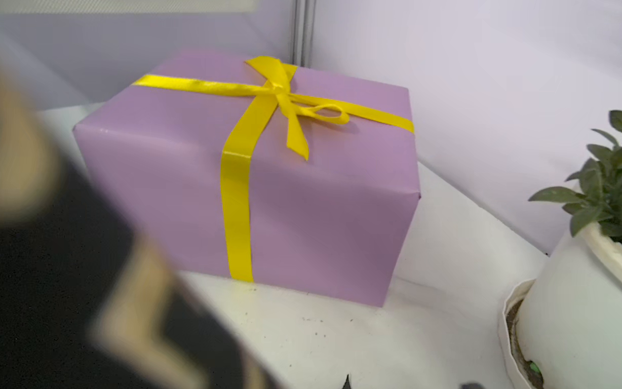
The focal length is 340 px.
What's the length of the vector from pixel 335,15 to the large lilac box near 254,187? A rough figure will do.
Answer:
Around 50 cm
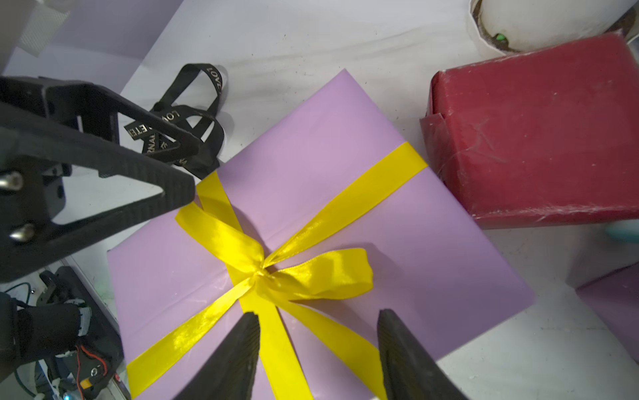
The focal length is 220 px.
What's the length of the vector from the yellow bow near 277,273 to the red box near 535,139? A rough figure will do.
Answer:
Around 21 cm
